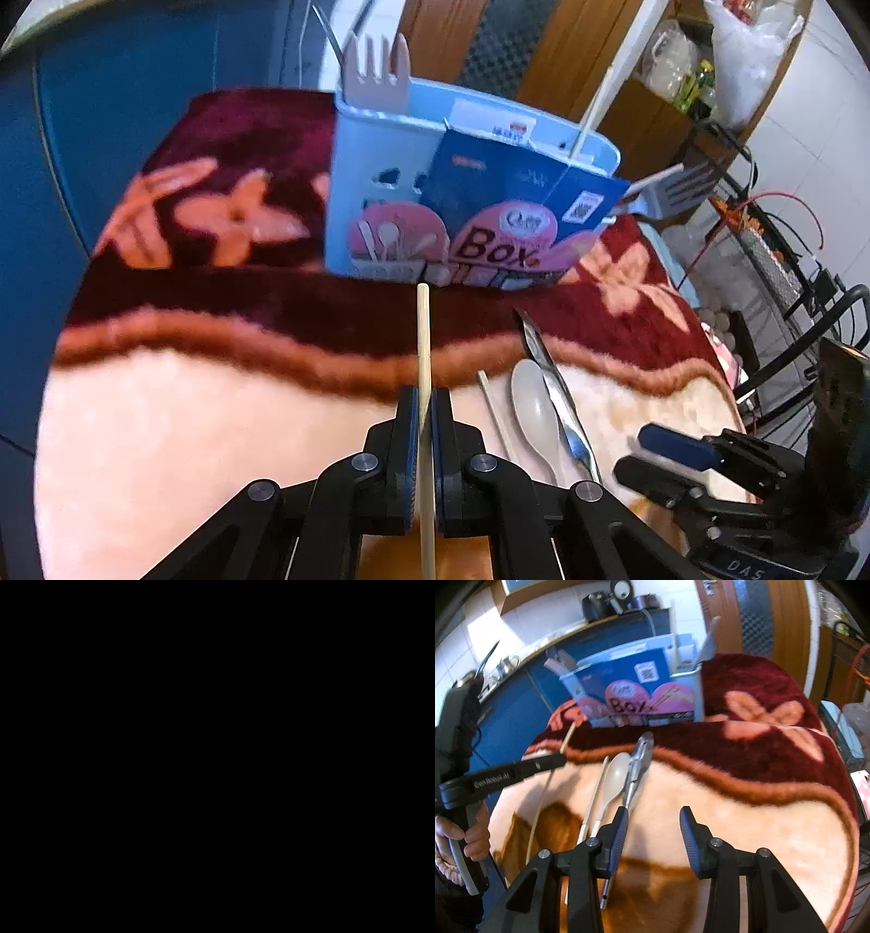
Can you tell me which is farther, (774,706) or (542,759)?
(774,706)

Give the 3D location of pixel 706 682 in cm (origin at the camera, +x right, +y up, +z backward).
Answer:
(9.8, 15.7, -26.6)

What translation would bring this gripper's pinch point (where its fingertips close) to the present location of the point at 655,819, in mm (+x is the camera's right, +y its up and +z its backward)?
(1, -9, -14)

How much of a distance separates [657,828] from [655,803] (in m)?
0.024

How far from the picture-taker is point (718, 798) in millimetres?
138

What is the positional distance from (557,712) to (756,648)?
1.394 m

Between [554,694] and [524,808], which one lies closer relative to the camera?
[524,808]

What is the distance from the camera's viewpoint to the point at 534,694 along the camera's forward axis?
527mm

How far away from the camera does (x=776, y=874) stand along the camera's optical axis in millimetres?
49

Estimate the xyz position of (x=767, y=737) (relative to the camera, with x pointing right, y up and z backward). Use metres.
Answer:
(0.134, 0.037, -0.160)

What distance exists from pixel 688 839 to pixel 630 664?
0.170 metres

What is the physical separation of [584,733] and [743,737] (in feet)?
0.774

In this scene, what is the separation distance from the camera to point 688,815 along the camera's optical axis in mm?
105

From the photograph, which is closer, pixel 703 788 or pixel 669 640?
pixel 703 788

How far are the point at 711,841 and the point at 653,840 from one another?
0.067 meters

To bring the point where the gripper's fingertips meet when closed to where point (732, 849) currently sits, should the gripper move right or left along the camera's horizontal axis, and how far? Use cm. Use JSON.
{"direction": "right", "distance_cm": 3.8}

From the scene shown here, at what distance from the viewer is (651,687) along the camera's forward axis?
17.4 centimetres

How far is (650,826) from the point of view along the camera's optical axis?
0.141 m

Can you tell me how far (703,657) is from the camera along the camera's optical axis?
13.2 centimetres

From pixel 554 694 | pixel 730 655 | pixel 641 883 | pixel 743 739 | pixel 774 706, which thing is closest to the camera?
pixel 641 883

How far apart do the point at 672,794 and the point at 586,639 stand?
87.3cm

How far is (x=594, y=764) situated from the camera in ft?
0.672

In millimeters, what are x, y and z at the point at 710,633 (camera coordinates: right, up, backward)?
(50, 119, -104)

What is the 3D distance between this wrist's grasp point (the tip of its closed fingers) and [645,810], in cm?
2.3

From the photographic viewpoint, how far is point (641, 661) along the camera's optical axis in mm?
146

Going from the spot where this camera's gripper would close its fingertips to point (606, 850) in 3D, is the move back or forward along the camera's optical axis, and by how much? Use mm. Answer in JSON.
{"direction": "back", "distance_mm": 55}

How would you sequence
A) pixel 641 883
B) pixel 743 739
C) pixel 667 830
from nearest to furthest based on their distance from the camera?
pixel 641 883
pixel 667 830
pixel 743 739
